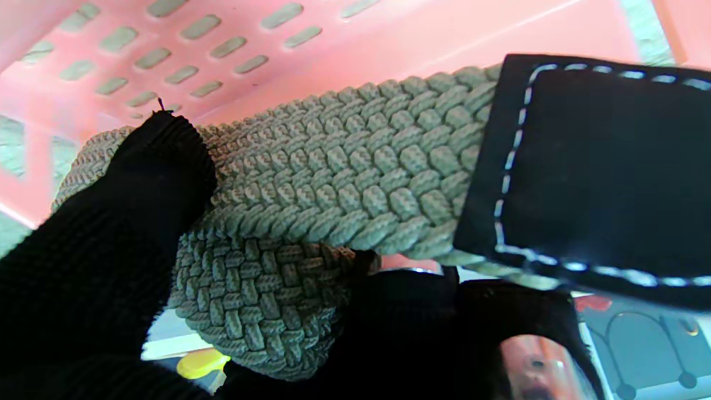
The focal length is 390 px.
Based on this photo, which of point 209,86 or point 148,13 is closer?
point 148,13

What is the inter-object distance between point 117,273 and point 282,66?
14.7 centimetres

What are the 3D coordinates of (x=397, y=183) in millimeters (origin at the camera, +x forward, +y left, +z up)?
(80, -8, 3)

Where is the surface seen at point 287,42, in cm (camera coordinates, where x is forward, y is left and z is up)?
(17.3, 3.0, 6.9)

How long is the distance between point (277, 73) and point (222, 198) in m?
0.110

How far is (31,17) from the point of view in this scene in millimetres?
81

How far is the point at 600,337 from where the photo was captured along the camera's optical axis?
38.6cm

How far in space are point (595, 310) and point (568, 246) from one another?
0.407 metres

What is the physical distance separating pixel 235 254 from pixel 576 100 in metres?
0.082

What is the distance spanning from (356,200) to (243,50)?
0.122 meters

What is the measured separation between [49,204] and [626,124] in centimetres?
20.5

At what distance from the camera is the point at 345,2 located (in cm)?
16.0

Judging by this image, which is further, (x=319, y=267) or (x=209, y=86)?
(x=209, y=86)

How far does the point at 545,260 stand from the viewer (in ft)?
0.206

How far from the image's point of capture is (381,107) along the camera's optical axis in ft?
0.294

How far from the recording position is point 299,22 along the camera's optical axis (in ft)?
0.540

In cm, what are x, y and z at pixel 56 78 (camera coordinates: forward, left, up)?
(16.0, 12.8, 5.2)

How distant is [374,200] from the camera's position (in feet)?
0.260

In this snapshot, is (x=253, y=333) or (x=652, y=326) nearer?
(x=253, y=333)

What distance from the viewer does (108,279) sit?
60 mm

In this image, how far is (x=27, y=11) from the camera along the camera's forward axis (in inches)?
3.20

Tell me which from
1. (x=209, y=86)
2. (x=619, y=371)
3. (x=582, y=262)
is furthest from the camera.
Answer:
(x=619, y=371)

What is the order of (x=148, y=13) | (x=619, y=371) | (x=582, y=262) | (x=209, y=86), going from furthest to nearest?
(x=619, y=371) > (x=209, y=86) > (x=148, y=13) > (x=582, y=262)
